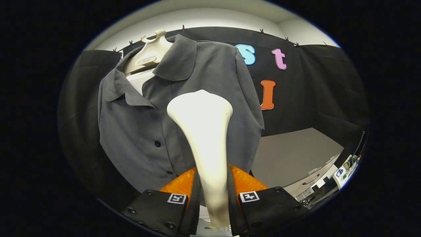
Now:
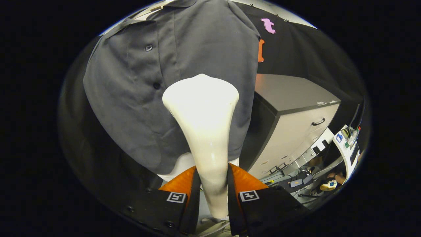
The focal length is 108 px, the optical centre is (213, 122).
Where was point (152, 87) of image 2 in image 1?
[166, 172]
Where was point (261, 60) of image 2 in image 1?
[271, 106]
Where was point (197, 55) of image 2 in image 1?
hidden
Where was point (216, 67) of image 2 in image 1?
hidden
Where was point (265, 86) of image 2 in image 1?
[265, 159]
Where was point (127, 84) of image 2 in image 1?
[145, 164]
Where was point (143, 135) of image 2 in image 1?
hidden
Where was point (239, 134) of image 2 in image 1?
hidden
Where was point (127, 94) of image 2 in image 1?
[146, 171]
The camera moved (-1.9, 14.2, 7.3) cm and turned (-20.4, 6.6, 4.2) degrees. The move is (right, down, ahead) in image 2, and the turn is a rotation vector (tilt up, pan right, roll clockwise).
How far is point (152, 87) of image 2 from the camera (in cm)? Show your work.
In image 1: (166, 172)
Lens distortion: too large to triangulate
Depth ≈ 17.1 cm
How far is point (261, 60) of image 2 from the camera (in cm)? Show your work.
In image 1: (271, 106)
Lens distortion: too large to triangulate
Depth ≈ 83.5 cm
